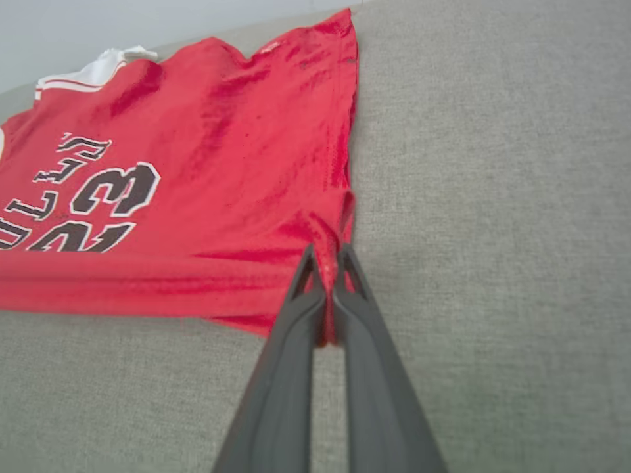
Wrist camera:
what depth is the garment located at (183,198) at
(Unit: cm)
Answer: Close to 22.3 centimetres.
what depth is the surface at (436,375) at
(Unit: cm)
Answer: Close to 13.7 centimetres.
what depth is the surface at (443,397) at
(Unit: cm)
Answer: Close to 13.3 centimetres.
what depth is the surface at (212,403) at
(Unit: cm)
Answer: Close to 15.8 centimetres.
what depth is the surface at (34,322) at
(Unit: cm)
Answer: Close to 21.1 centimetres.
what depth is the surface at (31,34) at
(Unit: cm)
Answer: Close to 61.0 centimetres.
